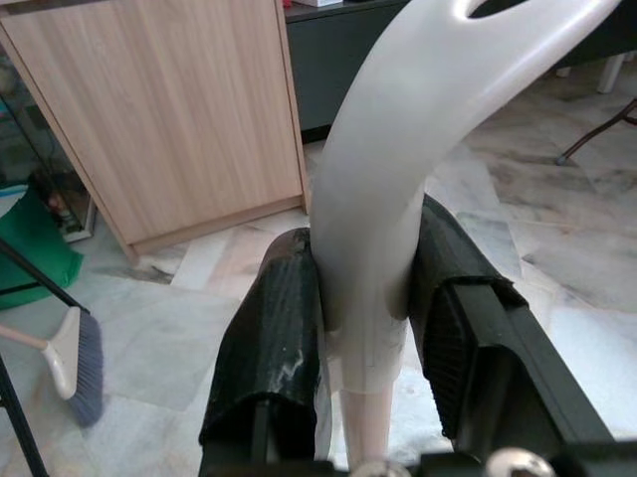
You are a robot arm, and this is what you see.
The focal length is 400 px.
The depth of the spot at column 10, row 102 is 106.9cm.
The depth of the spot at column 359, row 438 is 12.0cm.
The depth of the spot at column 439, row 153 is 6.4cm.
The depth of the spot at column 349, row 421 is 11.9cm.
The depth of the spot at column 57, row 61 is 83.5cm.
